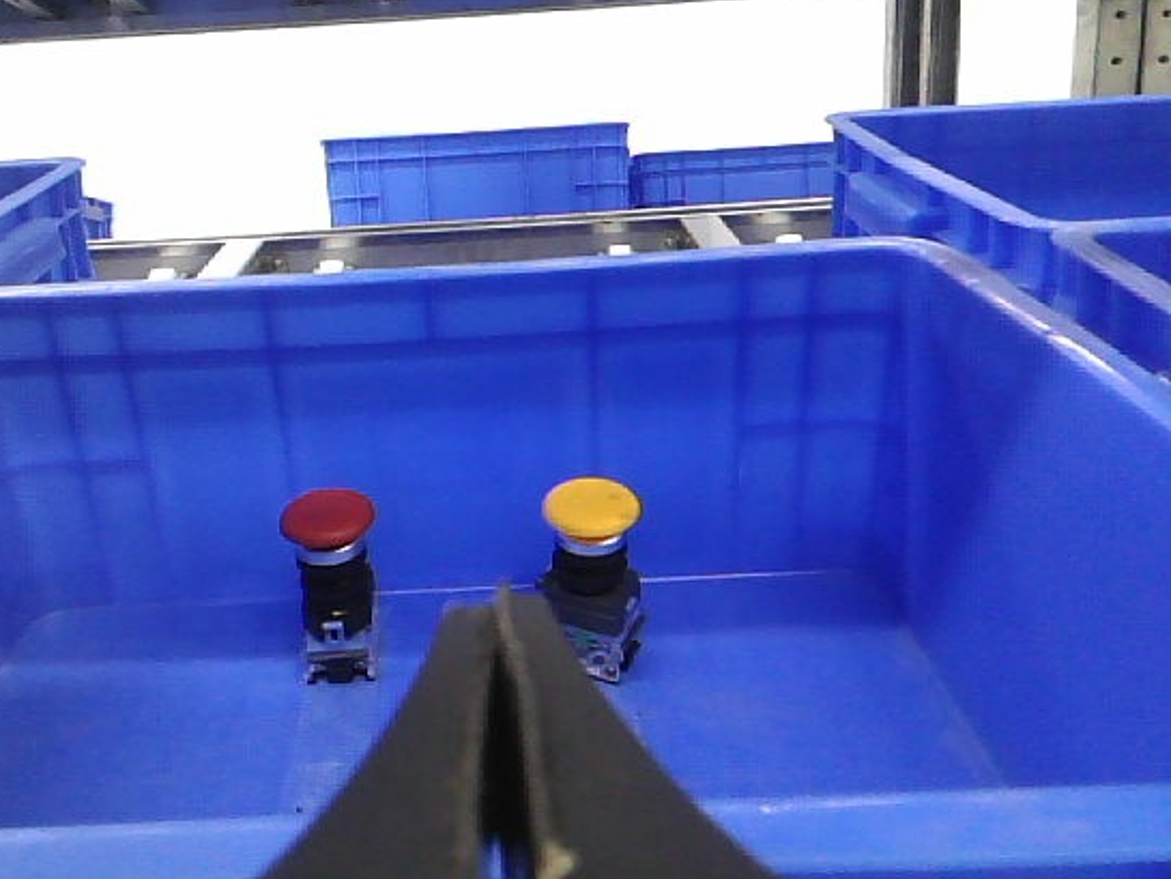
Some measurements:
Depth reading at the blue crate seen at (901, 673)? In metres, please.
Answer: 0.440 m
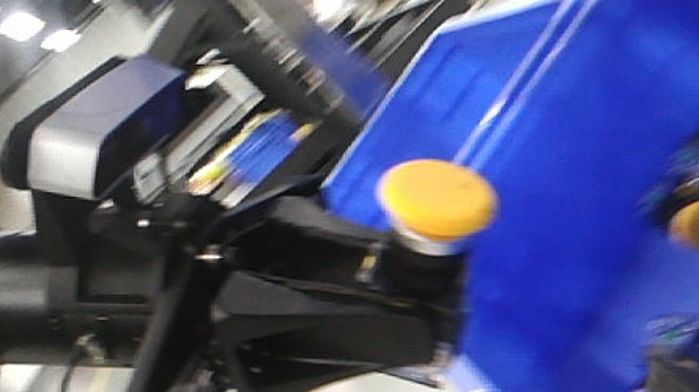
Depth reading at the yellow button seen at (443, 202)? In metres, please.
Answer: 0.249 m
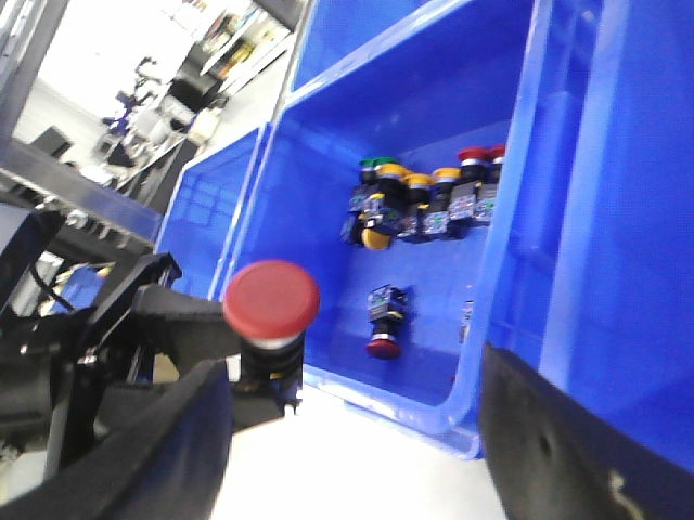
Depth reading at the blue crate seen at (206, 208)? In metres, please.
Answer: 1.106 m
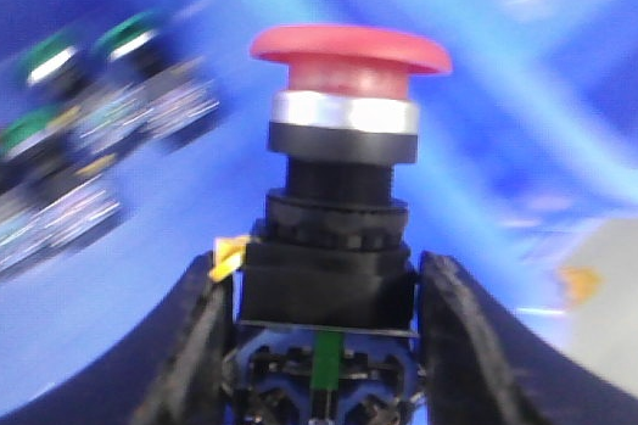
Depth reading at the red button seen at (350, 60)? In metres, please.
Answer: 0.104 m
